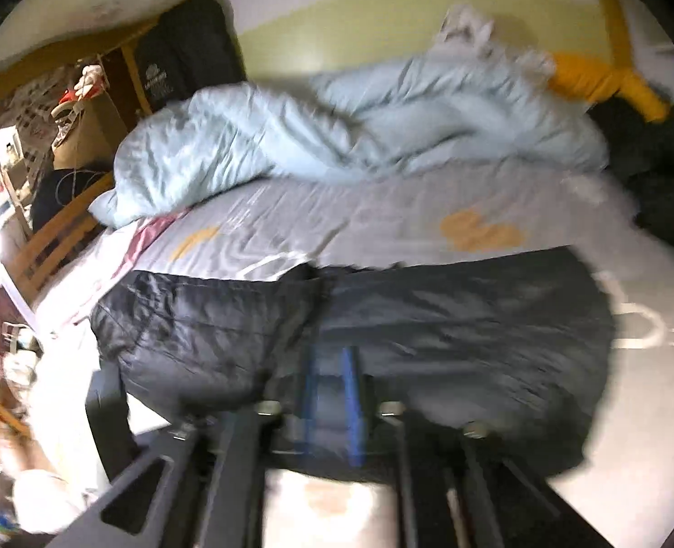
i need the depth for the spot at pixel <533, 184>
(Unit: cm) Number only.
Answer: 43.7
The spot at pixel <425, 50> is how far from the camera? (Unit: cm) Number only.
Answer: 66.0
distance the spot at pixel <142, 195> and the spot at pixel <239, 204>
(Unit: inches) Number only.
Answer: 12.1
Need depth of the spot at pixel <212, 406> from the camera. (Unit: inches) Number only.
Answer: 8.9
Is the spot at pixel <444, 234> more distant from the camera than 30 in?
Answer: No
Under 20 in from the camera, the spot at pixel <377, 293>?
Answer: Yes
